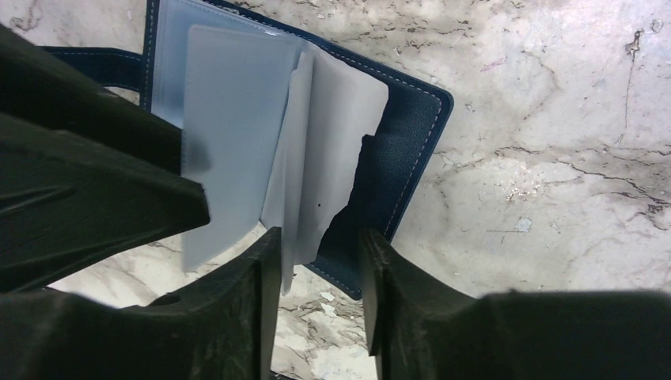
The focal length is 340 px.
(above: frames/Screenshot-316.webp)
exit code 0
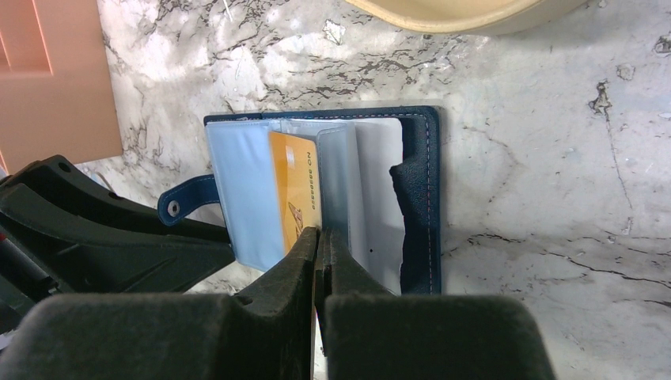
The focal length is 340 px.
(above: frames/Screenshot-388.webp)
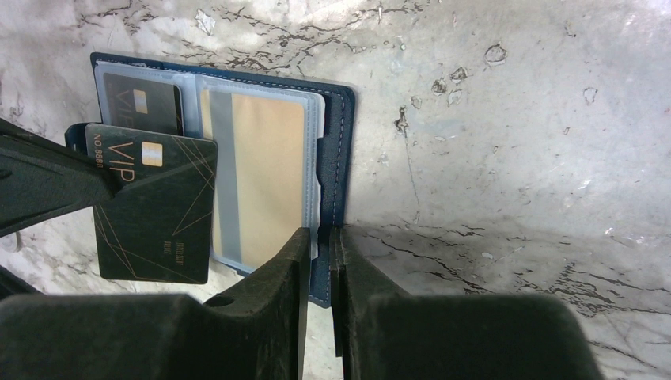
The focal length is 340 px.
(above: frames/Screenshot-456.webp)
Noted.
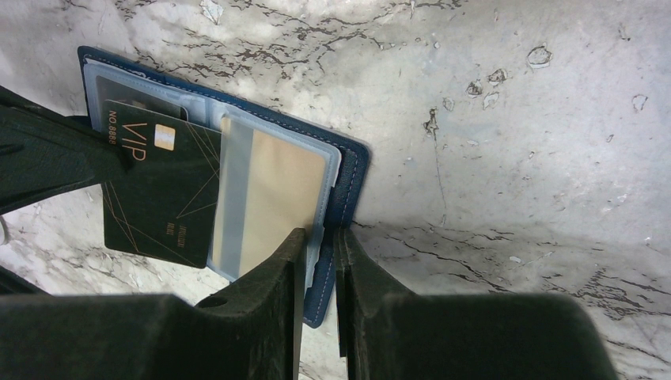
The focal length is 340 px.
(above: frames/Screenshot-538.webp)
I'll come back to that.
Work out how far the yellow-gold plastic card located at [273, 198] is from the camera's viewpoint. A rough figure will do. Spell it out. one hundred fifty-three millimetres
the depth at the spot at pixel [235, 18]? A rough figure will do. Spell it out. one hundred thirty-four millimetres
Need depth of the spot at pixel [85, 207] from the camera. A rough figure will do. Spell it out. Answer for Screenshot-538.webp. two hundred forty-four millimetres
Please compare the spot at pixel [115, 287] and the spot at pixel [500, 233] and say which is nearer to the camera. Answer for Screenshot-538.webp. the spot at pixel [500, 233]
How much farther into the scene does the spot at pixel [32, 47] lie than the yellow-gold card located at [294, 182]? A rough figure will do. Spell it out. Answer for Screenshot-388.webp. one hundred sixteen millimetres
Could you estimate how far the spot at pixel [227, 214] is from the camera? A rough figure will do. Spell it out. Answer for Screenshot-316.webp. one hundred forty-four millimetres
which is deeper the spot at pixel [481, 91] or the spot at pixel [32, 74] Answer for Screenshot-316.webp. the spot at pixel [481, 91]
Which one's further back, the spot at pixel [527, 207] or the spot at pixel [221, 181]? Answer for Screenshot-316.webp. the spot at pixel [527, 207]
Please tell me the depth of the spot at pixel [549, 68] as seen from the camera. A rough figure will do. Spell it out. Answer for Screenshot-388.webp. one hundred millimetres
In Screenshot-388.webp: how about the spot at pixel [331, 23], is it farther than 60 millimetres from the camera yes
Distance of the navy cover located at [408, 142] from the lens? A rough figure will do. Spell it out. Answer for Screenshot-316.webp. one hundred fifty millimetres
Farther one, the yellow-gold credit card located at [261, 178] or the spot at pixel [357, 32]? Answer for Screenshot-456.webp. the yellow-gold credit card located at [261, 178]
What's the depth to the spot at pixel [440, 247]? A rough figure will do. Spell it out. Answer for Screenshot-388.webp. one hundred thirty-nine millimetres
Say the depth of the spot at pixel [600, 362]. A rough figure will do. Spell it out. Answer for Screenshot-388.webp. one hundred fifteen millimetres
